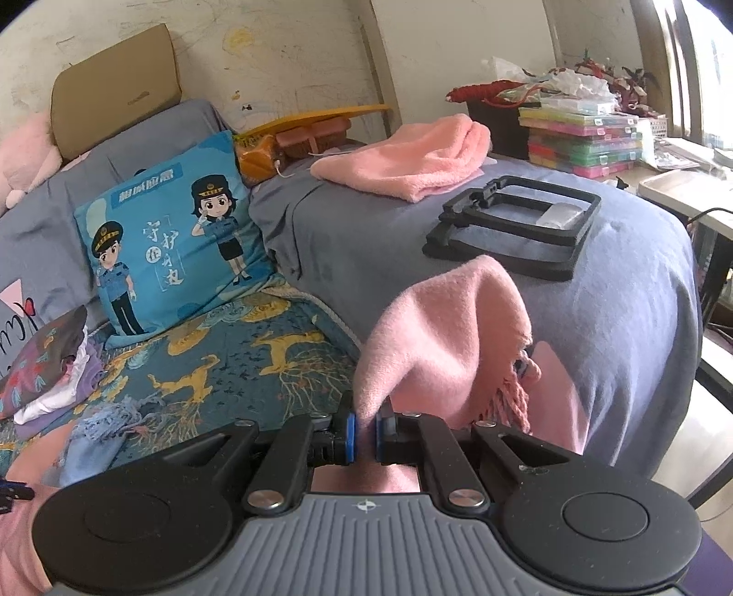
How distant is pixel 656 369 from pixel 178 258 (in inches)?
27.72

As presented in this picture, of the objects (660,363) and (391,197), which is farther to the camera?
(391,197)

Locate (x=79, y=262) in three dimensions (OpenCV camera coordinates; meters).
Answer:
(-0.675, -0.135, 0.574)

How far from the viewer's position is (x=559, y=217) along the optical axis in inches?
7.91

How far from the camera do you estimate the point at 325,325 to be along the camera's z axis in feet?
1.556

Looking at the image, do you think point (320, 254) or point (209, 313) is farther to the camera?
point (209, 313)

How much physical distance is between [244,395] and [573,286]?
1.177 ft

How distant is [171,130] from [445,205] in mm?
714

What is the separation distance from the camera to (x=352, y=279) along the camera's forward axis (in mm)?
339

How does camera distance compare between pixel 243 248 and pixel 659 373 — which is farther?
pixel 243 248

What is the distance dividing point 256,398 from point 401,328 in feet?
0.978

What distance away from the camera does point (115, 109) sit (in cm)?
52.9

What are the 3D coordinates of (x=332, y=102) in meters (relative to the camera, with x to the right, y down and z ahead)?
(-0.112, -0.678, 0.909)

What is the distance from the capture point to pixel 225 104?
30.08 inches

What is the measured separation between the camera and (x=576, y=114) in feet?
1.108

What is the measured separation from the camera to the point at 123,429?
346 mm

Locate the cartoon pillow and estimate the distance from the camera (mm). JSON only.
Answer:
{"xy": [170, 229], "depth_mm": 568}

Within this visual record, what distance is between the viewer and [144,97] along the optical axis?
55.0cm

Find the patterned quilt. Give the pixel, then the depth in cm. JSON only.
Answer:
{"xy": [238, 362], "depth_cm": 44.1}
